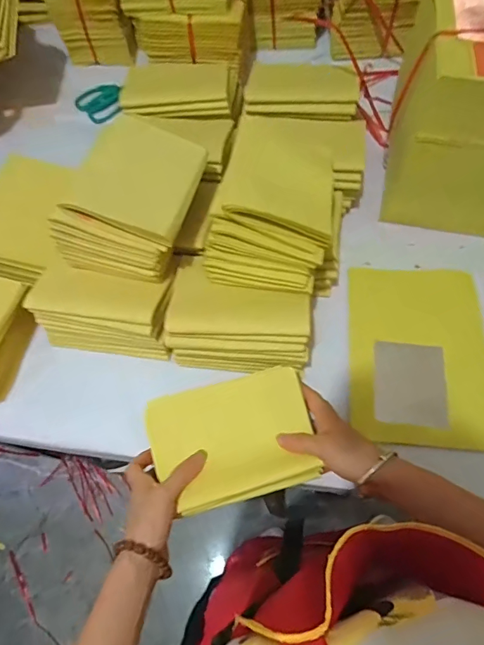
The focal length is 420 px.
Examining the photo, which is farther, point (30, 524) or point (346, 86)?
point (30, 524)

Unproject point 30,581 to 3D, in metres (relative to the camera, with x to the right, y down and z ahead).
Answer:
(-0.623, 0.761, 1.240)

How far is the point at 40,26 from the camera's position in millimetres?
881

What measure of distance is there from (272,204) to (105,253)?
193 mm

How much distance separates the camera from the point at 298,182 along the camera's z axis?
48.8 centimetres

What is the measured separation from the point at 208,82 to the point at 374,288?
41.3 centimetres

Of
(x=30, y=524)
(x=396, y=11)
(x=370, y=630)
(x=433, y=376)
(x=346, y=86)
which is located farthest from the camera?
(x=30, y=524)

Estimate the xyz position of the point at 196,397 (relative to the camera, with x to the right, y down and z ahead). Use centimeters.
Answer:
(-5.4, 8.9, 50.1)

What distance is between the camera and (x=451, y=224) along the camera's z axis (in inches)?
24.76

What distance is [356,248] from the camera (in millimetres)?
604

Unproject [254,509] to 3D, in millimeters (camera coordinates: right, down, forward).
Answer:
(38, 575, 1300)

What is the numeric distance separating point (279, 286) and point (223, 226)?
0.312ft

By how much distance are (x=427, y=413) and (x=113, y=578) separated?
0.380 metres

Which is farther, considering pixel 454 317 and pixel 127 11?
pixel 127 11

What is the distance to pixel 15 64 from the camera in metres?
0.871

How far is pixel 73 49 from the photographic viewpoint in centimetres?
80.0

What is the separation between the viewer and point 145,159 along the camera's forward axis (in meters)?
0.485

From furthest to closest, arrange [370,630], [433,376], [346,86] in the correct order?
[346,86] → [433,376] → [370,630]

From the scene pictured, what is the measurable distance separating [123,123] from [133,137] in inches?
0.90

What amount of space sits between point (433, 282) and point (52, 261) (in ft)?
1.590

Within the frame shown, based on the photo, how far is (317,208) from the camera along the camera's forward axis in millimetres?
474

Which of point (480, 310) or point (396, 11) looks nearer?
point (480, 310)

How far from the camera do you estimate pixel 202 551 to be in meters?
1.254
